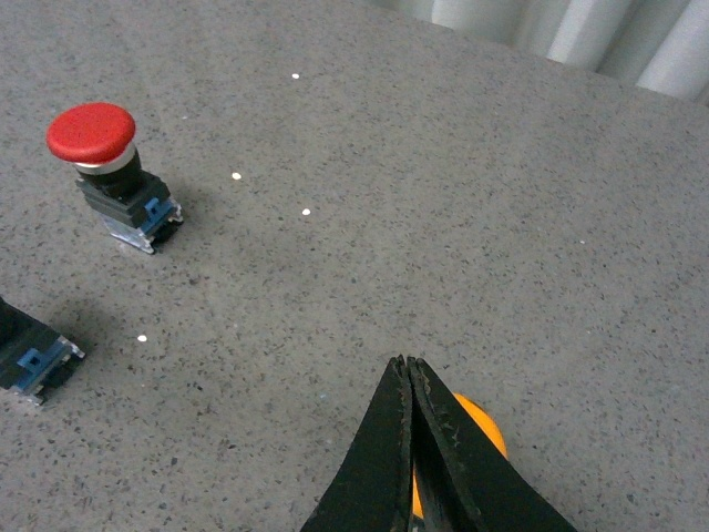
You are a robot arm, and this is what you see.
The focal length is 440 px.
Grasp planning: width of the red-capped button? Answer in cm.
3.8
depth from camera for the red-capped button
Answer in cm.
20.1
